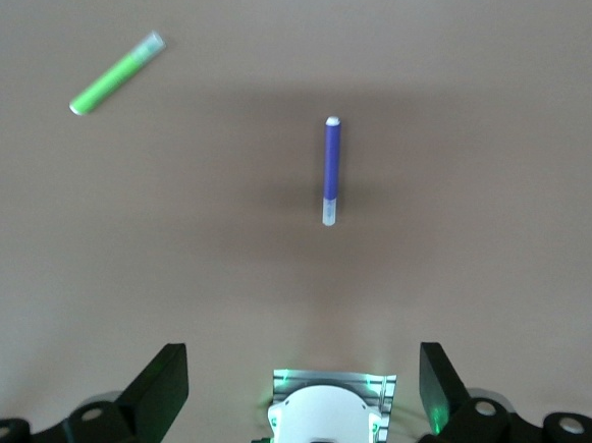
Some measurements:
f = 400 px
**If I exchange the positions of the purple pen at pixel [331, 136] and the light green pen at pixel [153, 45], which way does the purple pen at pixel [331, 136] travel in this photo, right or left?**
Left

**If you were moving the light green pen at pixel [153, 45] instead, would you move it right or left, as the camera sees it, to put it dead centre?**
Right

